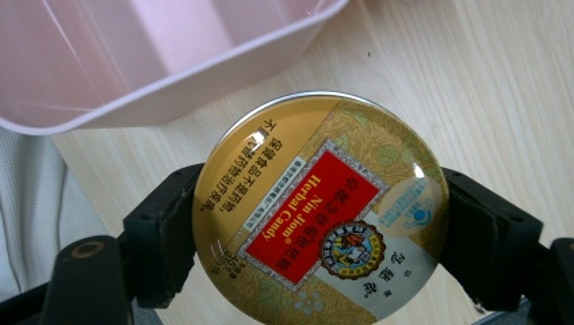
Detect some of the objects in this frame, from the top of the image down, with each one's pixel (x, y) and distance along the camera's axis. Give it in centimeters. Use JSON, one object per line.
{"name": "pink plastic bin", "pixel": [65, 65], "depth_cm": 22.2}
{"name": "white fabric", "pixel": [43, 209], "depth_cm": 29.6}

